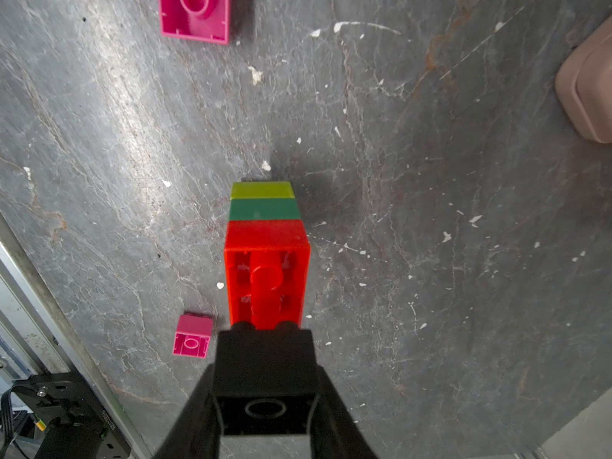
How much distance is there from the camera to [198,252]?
20.2 centimetres

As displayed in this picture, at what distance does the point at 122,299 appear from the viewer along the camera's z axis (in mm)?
212

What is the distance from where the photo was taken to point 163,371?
0.896 ft

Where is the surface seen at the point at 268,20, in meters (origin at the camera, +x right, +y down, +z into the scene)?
(-0.021, -0.104, 0.137)

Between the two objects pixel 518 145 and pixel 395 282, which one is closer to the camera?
pixel 518 145

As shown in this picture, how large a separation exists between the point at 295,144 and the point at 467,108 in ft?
0.371

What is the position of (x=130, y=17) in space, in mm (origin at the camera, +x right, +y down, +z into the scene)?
(-91, -103, 122)

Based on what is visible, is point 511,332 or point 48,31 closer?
point 48,31

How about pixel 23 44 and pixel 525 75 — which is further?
pixel 525 75

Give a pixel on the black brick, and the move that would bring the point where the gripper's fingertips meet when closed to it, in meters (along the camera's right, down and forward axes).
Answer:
[266, 358], offset (0.000, -0.014, -0.015)

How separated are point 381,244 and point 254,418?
17.6cm

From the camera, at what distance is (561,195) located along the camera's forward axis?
0.779ft

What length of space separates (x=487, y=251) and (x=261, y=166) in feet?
0.707

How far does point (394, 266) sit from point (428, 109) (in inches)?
4.88

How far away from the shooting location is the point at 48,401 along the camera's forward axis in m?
0.242

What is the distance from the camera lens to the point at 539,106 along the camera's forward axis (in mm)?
193

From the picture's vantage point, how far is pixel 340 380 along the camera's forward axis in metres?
0.337

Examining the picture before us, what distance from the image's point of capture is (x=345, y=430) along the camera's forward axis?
6.5 centimetres
